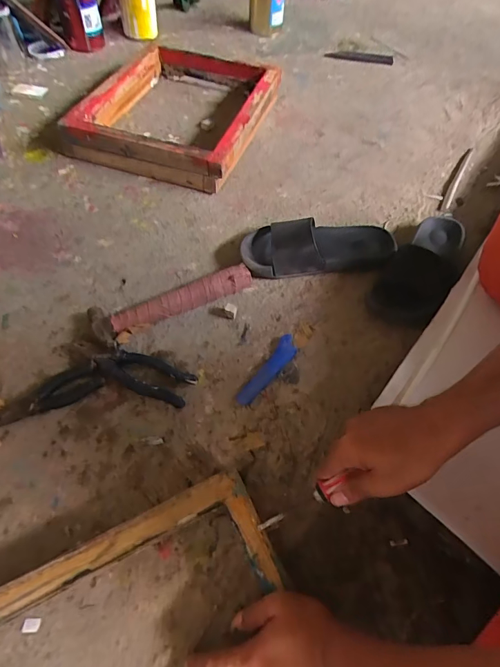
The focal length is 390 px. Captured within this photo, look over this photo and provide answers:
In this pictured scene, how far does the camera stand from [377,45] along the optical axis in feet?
3.74

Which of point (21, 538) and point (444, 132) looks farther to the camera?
point (444, 132)

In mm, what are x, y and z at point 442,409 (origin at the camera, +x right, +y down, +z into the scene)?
(181, 72, 371)

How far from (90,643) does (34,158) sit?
83.8 centimetres

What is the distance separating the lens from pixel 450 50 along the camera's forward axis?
3.715ft

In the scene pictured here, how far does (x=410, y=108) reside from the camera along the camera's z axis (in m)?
0.99

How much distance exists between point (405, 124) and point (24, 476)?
1.05 m

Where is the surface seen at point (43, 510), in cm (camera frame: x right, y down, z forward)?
(-24.6, 21.1, 47.1)

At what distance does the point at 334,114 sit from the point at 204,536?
0.95m

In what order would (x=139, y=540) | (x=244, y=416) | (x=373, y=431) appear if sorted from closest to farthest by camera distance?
(x=373, y=431), (x=139, y=540), (x=244, y=416)

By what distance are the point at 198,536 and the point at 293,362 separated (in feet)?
0.87

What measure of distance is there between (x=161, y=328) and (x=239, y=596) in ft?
1.24

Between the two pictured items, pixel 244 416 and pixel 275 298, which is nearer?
pixel 244 416

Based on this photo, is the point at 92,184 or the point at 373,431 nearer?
the point at 373,431

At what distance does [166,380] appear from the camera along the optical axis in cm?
56.6

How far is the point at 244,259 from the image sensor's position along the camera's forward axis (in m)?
0.66

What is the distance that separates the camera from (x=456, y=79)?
104.5 cm

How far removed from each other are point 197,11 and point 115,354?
1233 millimetres

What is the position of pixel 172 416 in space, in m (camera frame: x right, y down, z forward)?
(-0.106, 0.113, 0.539)

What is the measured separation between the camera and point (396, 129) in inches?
36.86

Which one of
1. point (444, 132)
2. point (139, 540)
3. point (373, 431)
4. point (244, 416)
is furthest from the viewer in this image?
point (444, 132)

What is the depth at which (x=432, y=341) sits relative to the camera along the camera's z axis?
1.772ft

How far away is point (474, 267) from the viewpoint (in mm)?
620
